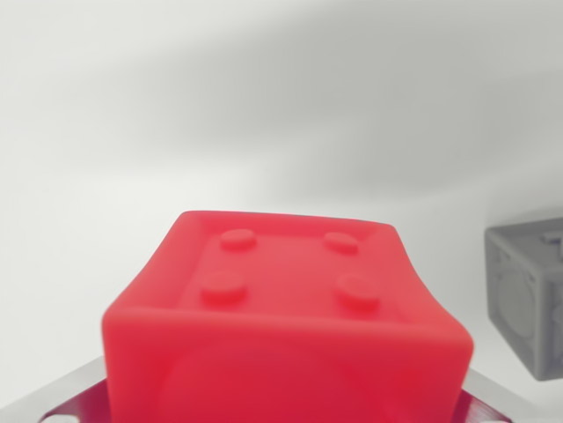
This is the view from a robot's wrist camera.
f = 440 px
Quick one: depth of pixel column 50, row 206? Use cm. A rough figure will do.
23 cm from the camera.

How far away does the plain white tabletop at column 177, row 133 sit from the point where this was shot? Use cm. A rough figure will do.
Depth: 22 cm.

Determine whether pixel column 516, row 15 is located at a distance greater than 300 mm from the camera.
No.

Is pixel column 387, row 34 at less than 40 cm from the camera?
Yes.

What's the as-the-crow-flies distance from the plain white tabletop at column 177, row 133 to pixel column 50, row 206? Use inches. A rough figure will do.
The distance is about 3 in.

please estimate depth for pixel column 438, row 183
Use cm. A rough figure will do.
Pixel column 438, row 183 sits about 23 cm away.

